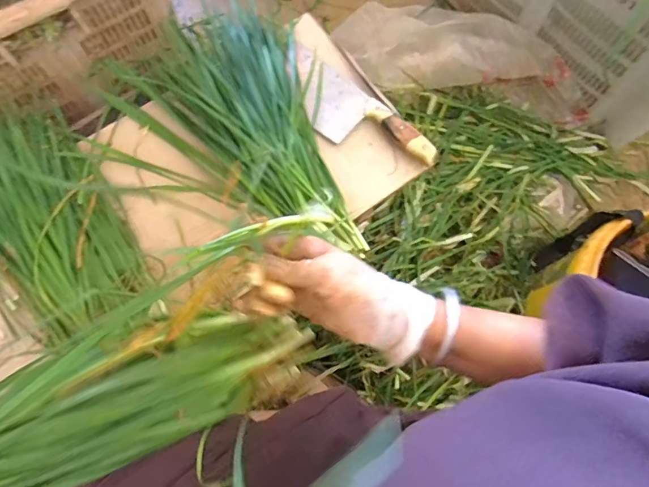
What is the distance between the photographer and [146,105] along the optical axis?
0.662 metres

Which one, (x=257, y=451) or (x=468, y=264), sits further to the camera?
(x=468, y=264)

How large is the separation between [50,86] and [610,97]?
1008mm

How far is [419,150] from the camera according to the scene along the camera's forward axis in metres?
0.637

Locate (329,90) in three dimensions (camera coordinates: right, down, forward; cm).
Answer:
(0.8, -22.7, 67.0)

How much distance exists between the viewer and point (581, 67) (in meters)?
0.861

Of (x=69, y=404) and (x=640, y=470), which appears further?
(x=69, y=404)

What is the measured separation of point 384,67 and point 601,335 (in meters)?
0.702

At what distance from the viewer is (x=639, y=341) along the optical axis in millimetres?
282

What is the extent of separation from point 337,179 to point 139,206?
0.279 m

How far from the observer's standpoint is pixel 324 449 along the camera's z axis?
428 millimetres

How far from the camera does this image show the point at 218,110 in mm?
625

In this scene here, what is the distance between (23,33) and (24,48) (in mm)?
25

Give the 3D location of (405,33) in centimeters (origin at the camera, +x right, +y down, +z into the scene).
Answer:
(15.4, -39.8, 85.3)

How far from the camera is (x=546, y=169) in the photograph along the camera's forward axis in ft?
2.871

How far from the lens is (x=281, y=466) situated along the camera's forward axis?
422 mm

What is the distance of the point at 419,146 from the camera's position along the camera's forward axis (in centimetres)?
63.7

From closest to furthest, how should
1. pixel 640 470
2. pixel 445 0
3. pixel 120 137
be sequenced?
1. pixel 640 470
2. pixel 120 137
3. pixel 445 0

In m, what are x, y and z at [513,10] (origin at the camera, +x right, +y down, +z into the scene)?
(0.376, -0.464, 0.898)

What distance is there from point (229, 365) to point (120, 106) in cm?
47.6

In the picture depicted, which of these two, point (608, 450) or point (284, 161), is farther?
point (284, 161)

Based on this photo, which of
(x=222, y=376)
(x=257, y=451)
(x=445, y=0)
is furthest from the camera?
(x=445, y=0)

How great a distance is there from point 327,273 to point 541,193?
69.4 cm
